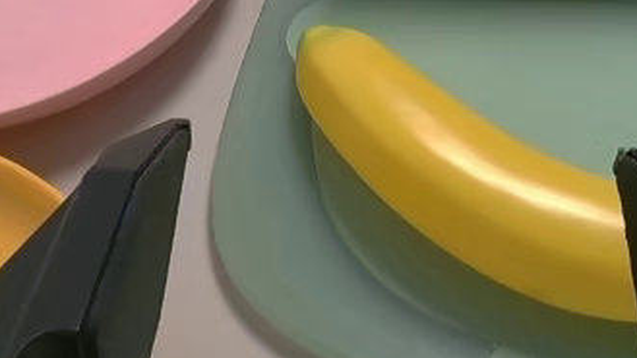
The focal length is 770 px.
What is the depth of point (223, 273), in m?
0.230
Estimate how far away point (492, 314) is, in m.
0.209
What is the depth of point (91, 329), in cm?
8.0
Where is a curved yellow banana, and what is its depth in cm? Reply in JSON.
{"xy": [529, 219], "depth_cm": 19.5}
